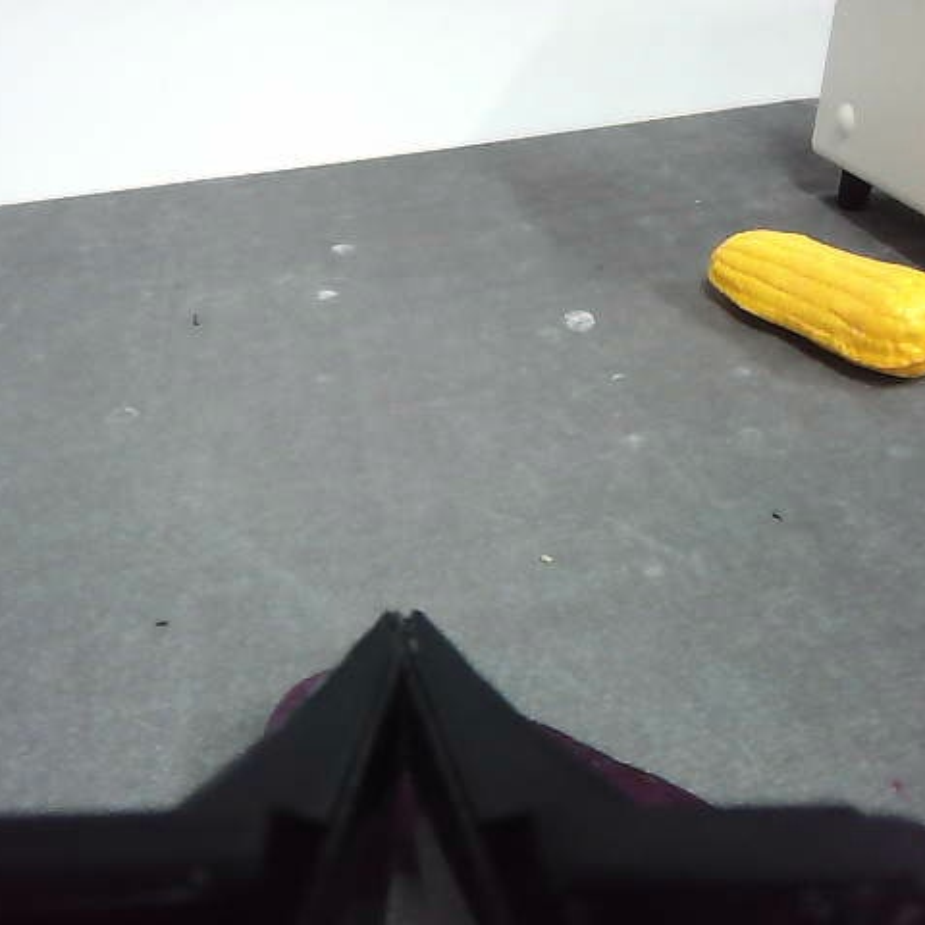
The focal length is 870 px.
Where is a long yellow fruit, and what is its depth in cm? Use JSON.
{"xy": [885, 317], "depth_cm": 36.1}
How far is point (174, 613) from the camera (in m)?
0.30
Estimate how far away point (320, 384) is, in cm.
42.3
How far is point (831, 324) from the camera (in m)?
0.38
